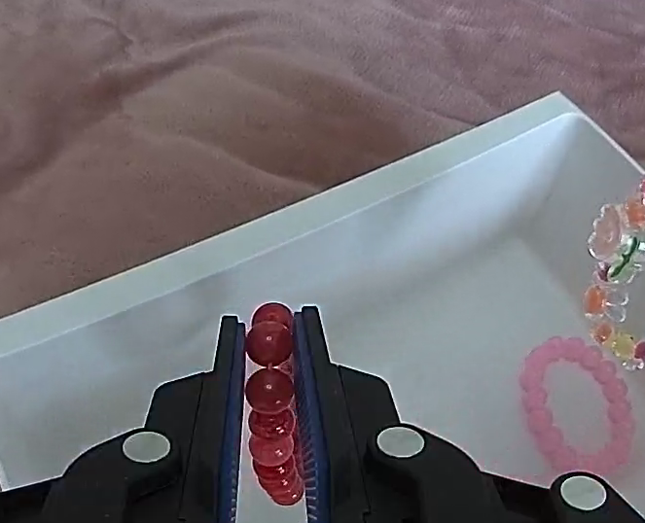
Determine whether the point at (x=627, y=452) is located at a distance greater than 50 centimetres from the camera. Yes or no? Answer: no
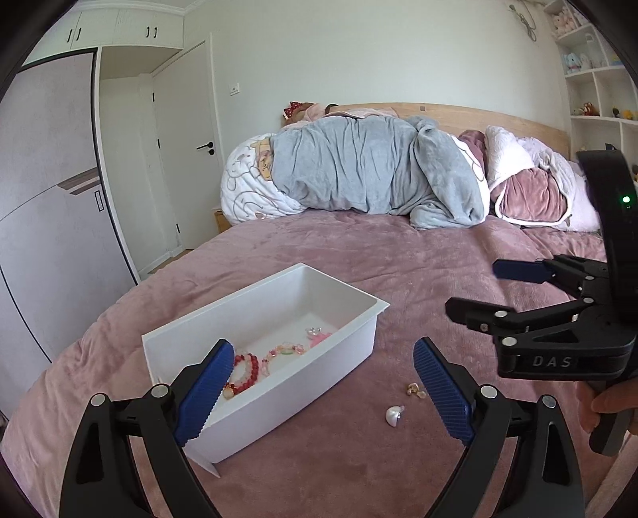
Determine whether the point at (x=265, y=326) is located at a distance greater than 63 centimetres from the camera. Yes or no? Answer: no
